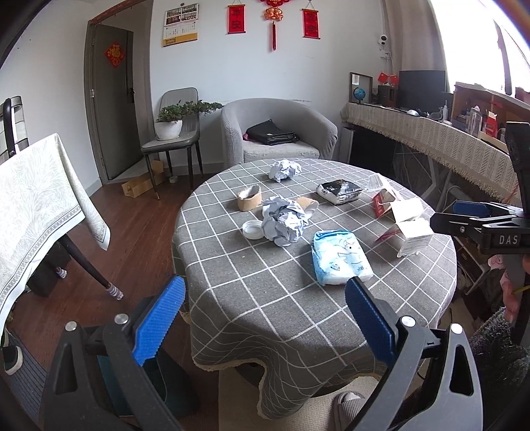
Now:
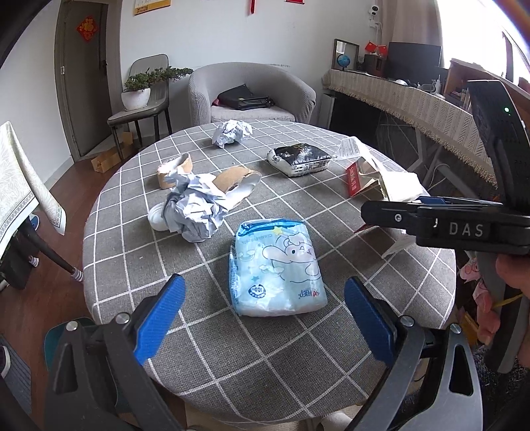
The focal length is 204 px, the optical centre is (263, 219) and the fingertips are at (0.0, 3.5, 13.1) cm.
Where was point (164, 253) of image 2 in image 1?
[260, 253]
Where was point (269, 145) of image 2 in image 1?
[314, 180]
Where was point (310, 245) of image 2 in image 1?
[359, 244]
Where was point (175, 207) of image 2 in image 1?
[277, 220]
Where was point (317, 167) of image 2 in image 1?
[353, 197]
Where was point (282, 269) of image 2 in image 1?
[345, 257]
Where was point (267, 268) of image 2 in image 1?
[336, 257]
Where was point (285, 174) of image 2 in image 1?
[331, 203]
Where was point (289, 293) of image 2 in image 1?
[351, 269]
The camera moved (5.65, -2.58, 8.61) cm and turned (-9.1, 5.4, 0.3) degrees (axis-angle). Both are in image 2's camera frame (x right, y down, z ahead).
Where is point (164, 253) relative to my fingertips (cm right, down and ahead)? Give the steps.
Match in image 1: (260, 253)
Lens distortion: too large to triangulate
Depth by eye ≈ 15.1 cm
Right of the camera ≈ -8.1 cm
Down from the camera ≈ 2.8 cm
Offset = (right, down, depth) - fingertips = (-8.1, 2.8, 15.1) - (0.0, 3.5, 13.1) = (-8.1, -0.7, 2.0) cm
Is that point where the fingertips would close? no
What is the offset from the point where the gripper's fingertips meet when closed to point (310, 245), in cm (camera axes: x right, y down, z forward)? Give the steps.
Match in image 1: (359, 244)
Lens distortion: small
Without the rotation = (359, 244) rotated by (9.1, -5.4, -0.3) degrees = (336, 211)
Shift in y = 211 - 245 = -34 px
Pixels from centre = 211 - 219 = -8 px
Depth = (focal length × move down - pixels from centre × move ahead) / shift = (204 × (-2.58) - (-8) × 8.61) / (-34) = (-526.32 - (-68.88)) / (-34) = -457.44 / (-34) = 13.5 cm
Right of the camera = (x - centre x) × depth / focal length = (310 - 263) × 13.5 / 204 = 3.1 cm
Down from the camera = (y - centre y) × depth / focal length = (245 - 219) × 13.5 / 204 = 1.7 cm
Offset = (right, down, depth) - fingertips = (3.1, 1.7, 13.5) - (0.0, 3.5, 13.1) = (3.1, -1.8, 0.4) cm
Is that point where the fingertips would close? maybe
